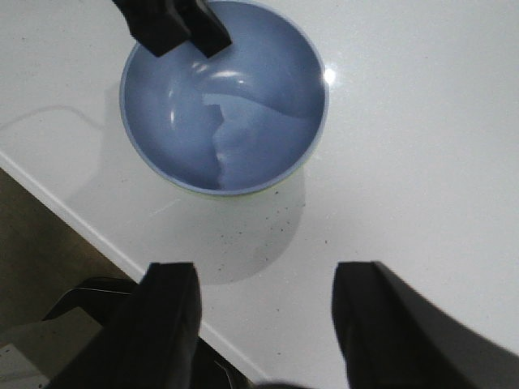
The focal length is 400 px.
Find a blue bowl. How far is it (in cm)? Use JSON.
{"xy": [224, 125], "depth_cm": 31.8}
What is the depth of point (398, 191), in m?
0.32
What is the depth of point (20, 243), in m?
1.16
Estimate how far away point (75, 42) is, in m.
0.36
